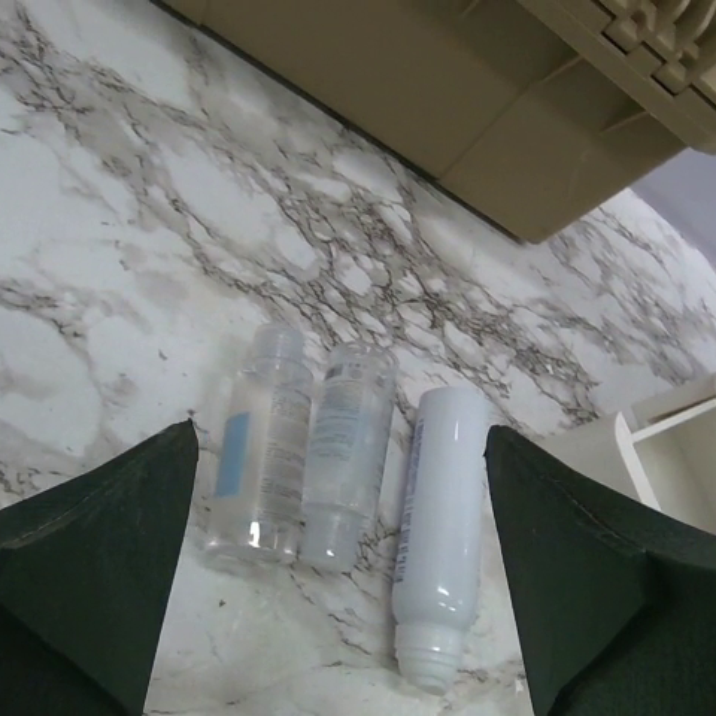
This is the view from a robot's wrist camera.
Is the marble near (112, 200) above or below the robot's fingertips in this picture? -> above
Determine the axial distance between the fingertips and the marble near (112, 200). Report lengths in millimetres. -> approximately 194 mm
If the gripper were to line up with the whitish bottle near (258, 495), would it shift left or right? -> left
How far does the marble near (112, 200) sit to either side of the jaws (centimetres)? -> left 13.4 cm
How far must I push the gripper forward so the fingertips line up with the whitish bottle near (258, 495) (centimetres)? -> approximately 4.0 cm
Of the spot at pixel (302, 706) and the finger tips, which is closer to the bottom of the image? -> the spot at pixel (302, 706)
